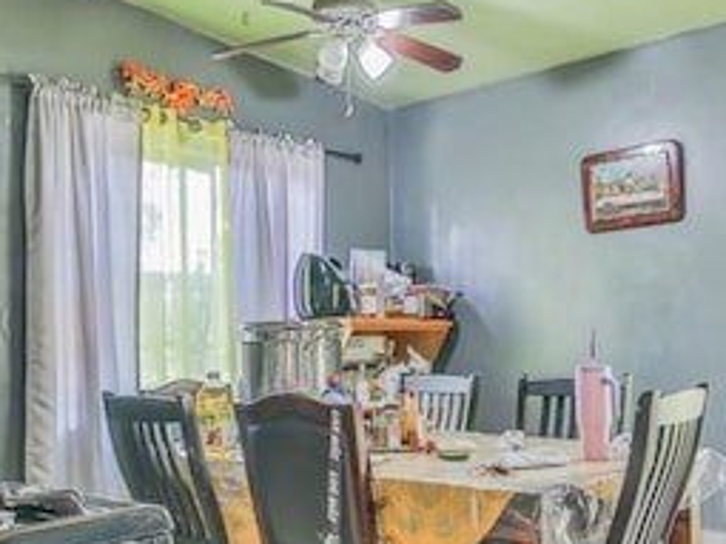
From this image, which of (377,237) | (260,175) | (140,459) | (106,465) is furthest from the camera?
(377,237)

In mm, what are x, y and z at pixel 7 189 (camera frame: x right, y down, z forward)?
(-1244, -277, 3008)

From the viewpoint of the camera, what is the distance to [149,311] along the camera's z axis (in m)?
3.31

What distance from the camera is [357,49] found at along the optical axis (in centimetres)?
286

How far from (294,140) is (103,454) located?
68.6 inches

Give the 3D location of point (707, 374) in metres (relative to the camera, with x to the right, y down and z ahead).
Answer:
(1.49, 0.44, 3.33)

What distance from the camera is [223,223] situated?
359 cm

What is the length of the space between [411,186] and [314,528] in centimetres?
282

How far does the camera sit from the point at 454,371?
4.24 m

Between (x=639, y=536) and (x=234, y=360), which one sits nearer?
(x=639, y=536)

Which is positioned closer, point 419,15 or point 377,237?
point 419,15

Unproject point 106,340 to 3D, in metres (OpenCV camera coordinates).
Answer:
(-0.95, 0.27, 3.13)

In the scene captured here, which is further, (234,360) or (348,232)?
(348,232)

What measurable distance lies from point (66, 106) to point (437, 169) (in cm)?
197

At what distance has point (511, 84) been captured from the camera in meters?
4.15

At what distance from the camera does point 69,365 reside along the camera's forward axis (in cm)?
300

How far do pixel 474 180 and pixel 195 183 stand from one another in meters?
1.49

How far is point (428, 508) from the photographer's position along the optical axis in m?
1.84

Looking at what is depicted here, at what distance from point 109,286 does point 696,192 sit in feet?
8.05

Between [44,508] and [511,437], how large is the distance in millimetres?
1642

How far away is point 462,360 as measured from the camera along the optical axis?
423cm

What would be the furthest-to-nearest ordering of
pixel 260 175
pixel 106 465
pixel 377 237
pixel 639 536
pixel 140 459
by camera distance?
1. pixel 377 237
2. pixel 260 175
3. pixel 106 465
4. pixel 140 459
5. pixel 639 536

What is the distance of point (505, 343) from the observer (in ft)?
13.3
